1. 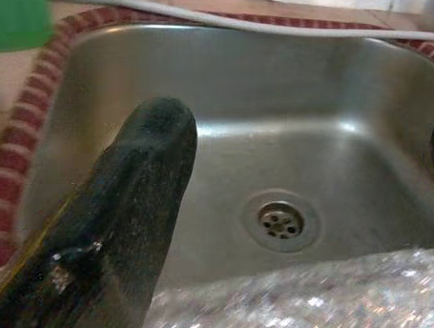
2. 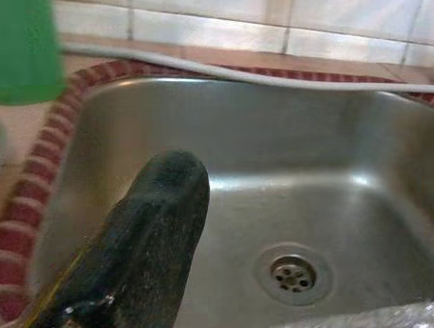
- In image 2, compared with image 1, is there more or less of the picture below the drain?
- less
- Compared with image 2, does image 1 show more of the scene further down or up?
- down
